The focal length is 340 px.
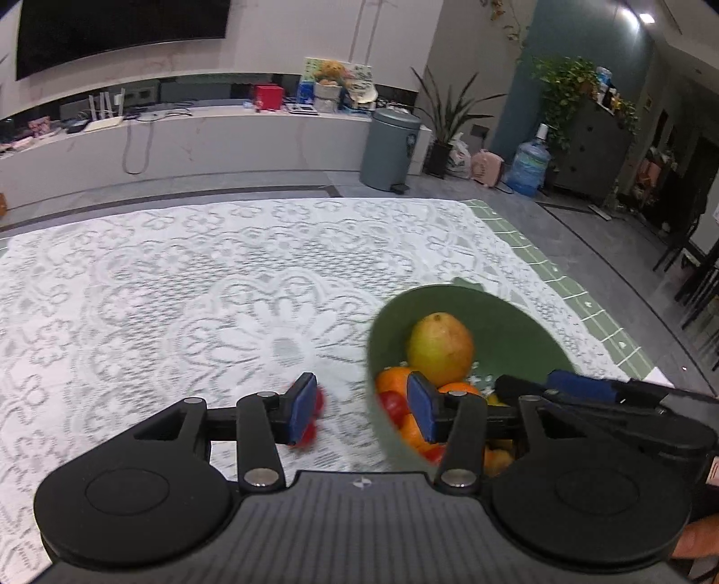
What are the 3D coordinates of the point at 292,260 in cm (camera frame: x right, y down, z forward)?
(-8.7, -5.1, 42.5)

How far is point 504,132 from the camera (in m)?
2.22

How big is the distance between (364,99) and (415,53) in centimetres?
49.0

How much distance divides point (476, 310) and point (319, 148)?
5.171ft

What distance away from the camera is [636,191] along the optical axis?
325.7 cm

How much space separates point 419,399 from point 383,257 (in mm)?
358

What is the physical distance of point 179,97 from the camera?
1371 millimetres

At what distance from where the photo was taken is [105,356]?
25.8 centimetres

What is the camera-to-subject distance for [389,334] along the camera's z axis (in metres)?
0.28

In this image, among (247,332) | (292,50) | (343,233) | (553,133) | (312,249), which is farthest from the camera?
(553,133)

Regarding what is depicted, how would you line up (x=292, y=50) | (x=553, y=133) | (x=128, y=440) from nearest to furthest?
(x=128, y=440) < (x=292, y=50) < (x=553, y=133)

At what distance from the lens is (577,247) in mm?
1808

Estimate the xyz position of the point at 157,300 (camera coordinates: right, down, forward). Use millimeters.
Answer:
(-227, 0, 327)

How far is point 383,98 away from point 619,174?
282.9cm

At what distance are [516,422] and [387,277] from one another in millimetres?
353

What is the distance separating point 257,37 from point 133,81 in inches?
27.25

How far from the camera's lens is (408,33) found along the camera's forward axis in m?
1.51

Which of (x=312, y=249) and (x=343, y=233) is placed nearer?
(x=312, y=249)

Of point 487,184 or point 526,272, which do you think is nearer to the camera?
point 526,272

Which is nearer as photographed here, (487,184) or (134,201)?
(134,201)

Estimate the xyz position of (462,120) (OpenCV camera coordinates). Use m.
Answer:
(0.633, -1.116, 1.798)

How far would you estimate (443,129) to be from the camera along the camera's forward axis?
1.88 metres

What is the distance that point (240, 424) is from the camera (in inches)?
3.25
